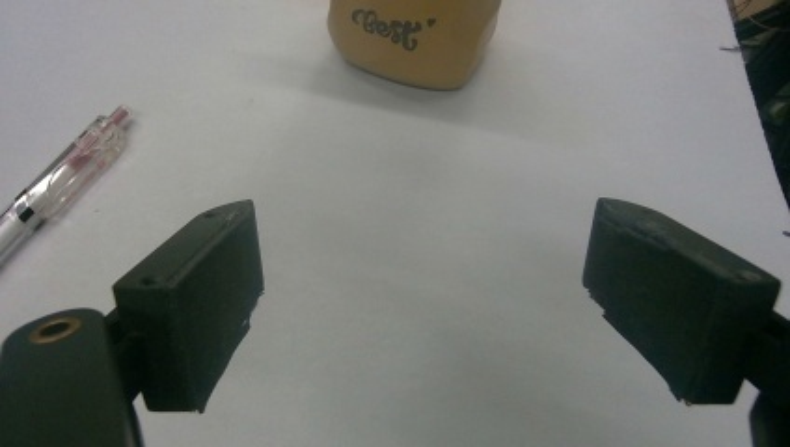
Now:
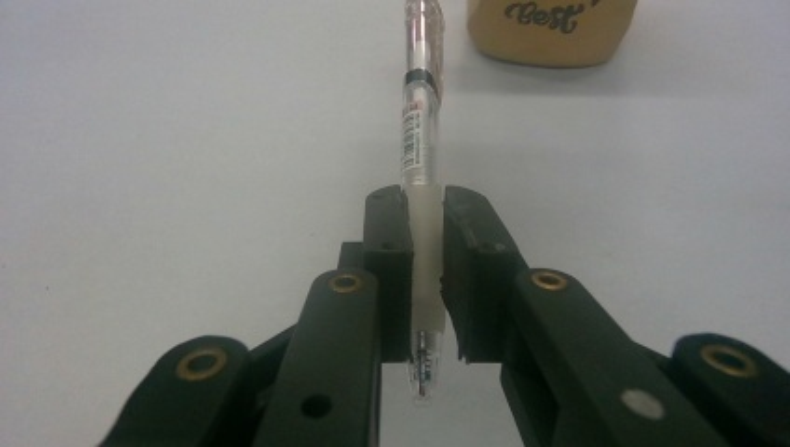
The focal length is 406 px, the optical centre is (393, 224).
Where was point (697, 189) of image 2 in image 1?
[493, 227]
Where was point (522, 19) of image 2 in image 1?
[367, 27]
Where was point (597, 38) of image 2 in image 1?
[439, 61]
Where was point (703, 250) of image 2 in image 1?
[474, 289]
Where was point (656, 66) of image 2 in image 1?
[504, 102]
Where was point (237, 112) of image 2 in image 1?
[78, 69]
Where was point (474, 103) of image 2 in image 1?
[318, 105]
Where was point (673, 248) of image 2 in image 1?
[447, 283]
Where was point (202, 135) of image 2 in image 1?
[28, 84]
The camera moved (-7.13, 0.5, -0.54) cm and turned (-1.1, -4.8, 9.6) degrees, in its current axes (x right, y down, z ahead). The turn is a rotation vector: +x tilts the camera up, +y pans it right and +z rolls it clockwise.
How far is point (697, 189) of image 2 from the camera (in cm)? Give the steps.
Match in image 1: (493, 227)
Lens distortion: small
Corrected for the turn = (493, 227) rotated by (1.1, 4.8, -9.6) degrees = (528, 199)
Disparity in x = 528 - 697 = -169 px
Pixels from centre = 528 - 393 = 135 px
Depth = (focal length * move right - pixels from centre * move ahead) / disparity = (406 * (-7.13) - 135 * (-0.54)) / (-169) = (-2894.78 - (-72.9)) / (-169) = -2821.88 / (-169) = 16.7 cm
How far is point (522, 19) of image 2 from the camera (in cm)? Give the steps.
Match in image 1: (367, 27)
Lens distortion: small
Corrected for the turn = (367, 27) rotated by (1.1, 4.8, -9.6) degrees = (368, 23)
Disparity in x = 368 - 522 = -154 px
Pixels from centre = 368 - 393 = -25 px
Depth = (focal length * move right - pixels from centre * move ahead) / disparity = (406 * (-7.13) - (-25) * (-0.54)) / (-154) = (-2894.78 - 13.5) / (-154) = -2908.28 / (-154) = 18.9 cm
